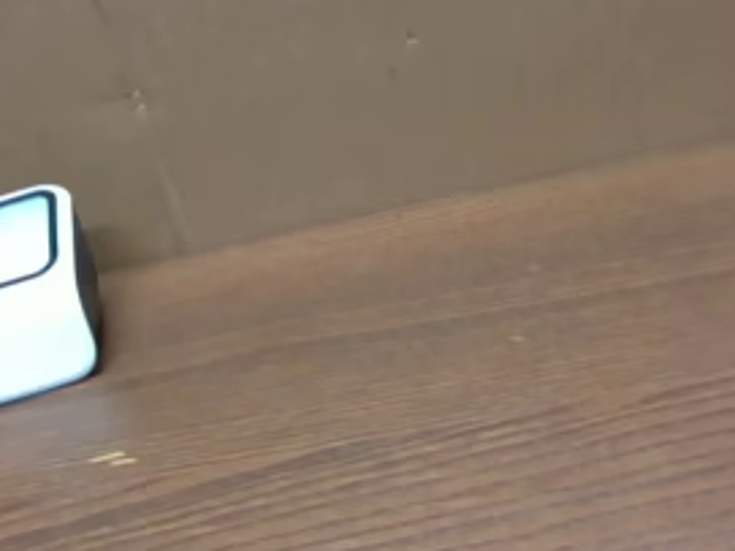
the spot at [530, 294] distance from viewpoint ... 19.6 inches
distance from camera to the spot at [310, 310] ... 21.2 inches
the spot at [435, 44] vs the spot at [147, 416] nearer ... The spot at [147, 416]
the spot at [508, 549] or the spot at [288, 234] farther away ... The spot at [288, 234]
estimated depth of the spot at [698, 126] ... 24.3 inches
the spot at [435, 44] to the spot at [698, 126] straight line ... 7.5 inches
